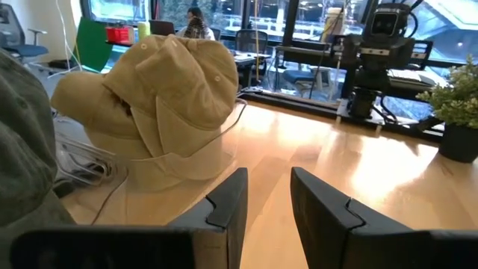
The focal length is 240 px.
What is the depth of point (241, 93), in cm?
80.5
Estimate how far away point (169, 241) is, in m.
0.035
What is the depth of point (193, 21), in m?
2.517
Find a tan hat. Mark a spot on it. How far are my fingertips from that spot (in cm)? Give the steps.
Where the fingertips would meet: pixel (263, 179), depth ≈ 11.0 cm
Tan hat: pixel (172, 77), depth ≈ 28.8 cm
Ahead = object depth - fingertip depth = 28.8 - 11.0 = 17.8 cm
Right of the fingertips ≈ -9.3 cm
Down from the fingertips ≈ -9.0 cm
Total distance = sqrt(ahead^2 + right^2 + down^2) = sqrt(17.8^2 + (-9.3)^2 + (-9.0)^2) = 22.0 cm
